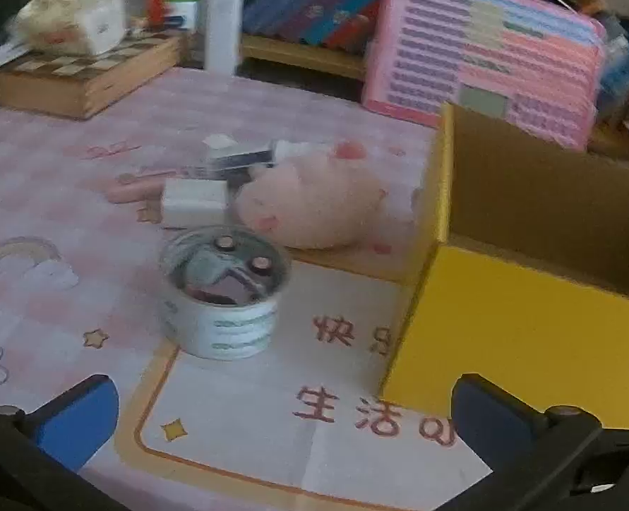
**Question:** how far between the surface at 90,146 and the surface at 239,266
Roughly is fine. Don't use digits.
**Answer:** Two hundred eighty-one millimetres

**Question:** how far between the surface at 611,87 and the surface at 297,56
Roughly is fine. Don't use digits.
**Answer:** Four hundred eighty-six millimetres

**Question:** how far between the surface at 227,277 and the surface at 574,442
Roughly is fine. Don't use digits.
**Answer:** Two hundred sixty-seven millimetres

**Question:** Tell me the distance between the camera and the surface at 227,277. Roughly is fine. Don't use digits.
**Answer:** Three hundred twenty-four millimetres

**Question:** Determine whether the surface at 90,146 or the surface at 310,93 is closer to the camera.
**Answer:** The surface at 90,146

**Question:** how far past the surface at 239,266 is the surface at 611,87, depth-wise
Roughly is fine. Don't use digits.
**Answer:** Three hundred sixty-six millimetres

